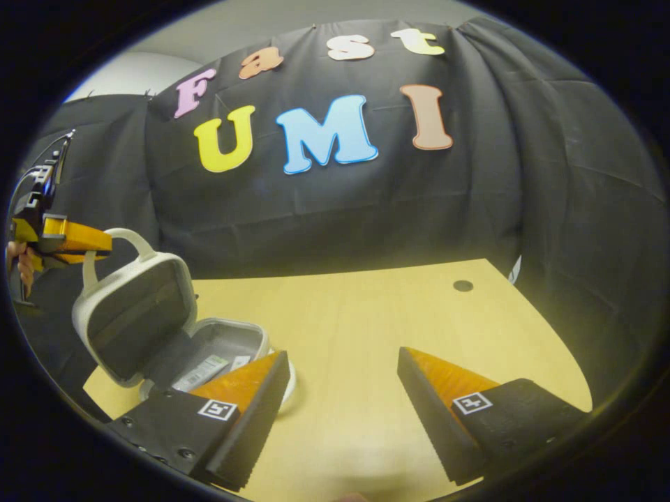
Input: Check if the spot at pixel x=375, y=309 is closer to camera than the spot at pixel x=490, y=352. (yes/no)
Output: no
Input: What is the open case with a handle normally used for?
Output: Carrying and storing belongings
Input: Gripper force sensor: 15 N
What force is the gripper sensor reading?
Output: 15 N
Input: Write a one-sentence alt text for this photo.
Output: A gripper's two jaws reach over a light wooden table with an open white case on the left and colourful letters on a black curtain behind.
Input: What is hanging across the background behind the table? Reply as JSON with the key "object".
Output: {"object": "black curtain"}
